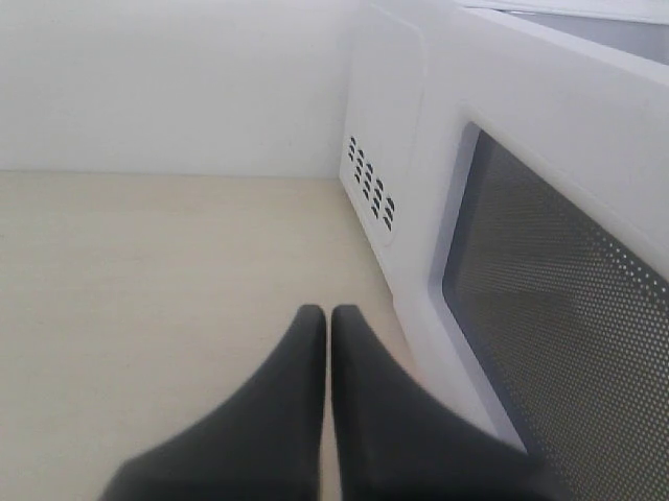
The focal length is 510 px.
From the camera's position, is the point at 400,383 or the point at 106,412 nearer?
the point at 400,383

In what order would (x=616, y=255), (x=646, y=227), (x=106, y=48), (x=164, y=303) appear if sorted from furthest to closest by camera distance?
(x=106, y=48) → (x=164, y=303) → (x=616, y=255) → (x=646, y=227)

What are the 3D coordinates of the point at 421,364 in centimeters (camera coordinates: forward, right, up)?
(39.9, 6.9, -10.6)

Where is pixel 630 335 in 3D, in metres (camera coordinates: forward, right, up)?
(0.197, 0.113, -0.041)

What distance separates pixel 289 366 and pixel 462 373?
0.266m

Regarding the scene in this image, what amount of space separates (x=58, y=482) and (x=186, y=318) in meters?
0.155

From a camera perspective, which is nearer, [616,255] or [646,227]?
[646,227]

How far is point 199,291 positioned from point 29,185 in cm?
30.7

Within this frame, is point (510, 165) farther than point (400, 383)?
Yes

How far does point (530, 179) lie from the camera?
257 millimetres

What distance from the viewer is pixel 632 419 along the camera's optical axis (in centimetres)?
19.7

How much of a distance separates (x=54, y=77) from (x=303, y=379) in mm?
622

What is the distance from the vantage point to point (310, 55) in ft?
1.997

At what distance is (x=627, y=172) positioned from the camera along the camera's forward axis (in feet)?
0.586

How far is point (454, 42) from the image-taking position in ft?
1.073

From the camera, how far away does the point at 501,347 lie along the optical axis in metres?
0.292

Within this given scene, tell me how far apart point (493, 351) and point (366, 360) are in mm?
237

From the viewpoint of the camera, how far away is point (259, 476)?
5.1cm

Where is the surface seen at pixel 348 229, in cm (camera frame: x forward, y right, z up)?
(59.0, 1.9, -0.2)

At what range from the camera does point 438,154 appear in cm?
35.5

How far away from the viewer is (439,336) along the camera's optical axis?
36.0 centimetres

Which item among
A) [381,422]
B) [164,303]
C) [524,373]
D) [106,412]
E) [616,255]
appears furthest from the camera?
[164,303]

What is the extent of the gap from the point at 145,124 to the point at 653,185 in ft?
1.893
